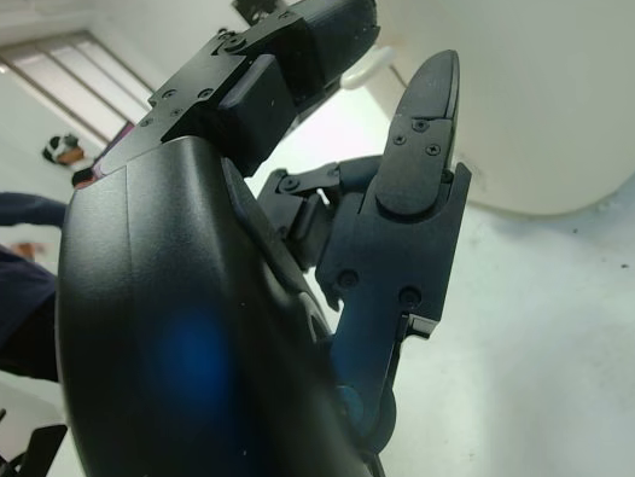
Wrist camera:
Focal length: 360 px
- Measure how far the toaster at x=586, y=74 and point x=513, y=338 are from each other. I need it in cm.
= 12.5
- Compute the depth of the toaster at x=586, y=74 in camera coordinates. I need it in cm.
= 14.9
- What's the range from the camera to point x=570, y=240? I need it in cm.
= 18.2
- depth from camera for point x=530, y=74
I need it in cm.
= 14.9
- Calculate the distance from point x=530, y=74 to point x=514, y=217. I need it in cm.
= 9.3
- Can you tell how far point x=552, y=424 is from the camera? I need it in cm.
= 14.1
